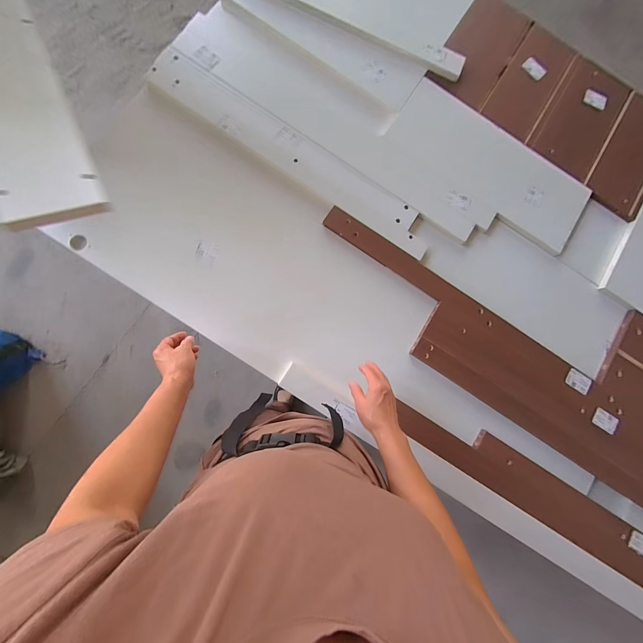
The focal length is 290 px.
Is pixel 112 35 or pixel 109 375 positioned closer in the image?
pixel 109 375

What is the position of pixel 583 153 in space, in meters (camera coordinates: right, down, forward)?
(0.743, -0.478, 0.833)

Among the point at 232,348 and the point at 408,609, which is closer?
the point at 408,609

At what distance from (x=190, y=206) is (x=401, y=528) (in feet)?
2.288

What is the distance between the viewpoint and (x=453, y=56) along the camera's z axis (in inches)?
30.42

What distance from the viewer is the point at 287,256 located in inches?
28.99

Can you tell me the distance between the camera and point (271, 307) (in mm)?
741

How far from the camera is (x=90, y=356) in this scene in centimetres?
132.5

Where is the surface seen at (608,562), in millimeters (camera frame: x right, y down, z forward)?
(677, 570, 693)

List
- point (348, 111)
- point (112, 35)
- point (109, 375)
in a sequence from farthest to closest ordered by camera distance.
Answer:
point (112, 35)
point (109, 375)
point (348, 111)

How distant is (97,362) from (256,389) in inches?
28.45

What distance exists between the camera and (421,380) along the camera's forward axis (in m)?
0.705

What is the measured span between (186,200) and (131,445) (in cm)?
50.9

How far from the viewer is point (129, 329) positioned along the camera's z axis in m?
1.365

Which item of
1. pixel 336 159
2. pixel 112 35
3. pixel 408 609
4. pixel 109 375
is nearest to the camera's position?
pixel 408 609

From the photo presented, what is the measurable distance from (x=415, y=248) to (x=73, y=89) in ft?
6.180

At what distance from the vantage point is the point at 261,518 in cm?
21.8

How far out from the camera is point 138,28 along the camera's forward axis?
5.147 feet

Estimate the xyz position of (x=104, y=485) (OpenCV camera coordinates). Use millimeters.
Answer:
(-252, 189, 339)

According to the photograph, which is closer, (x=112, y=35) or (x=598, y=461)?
(x=598, y=461)

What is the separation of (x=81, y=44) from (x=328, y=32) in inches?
63.90

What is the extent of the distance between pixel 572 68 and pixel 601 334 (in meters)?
0.759

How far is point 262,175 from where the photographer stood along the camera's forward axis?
0.693m
